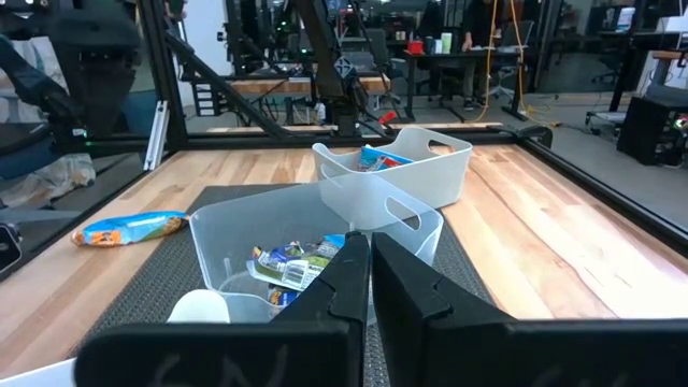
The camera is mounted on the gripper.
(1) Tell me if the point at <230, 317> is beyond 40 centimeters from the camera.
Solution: no
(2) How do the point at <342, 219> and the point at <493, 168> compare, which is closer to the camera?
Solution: the point at <342, 219>
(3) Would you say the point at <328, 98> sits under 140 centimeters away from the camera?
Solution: yes
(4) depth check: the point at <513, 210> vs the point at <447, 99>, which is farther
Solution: the point at <447, 99>
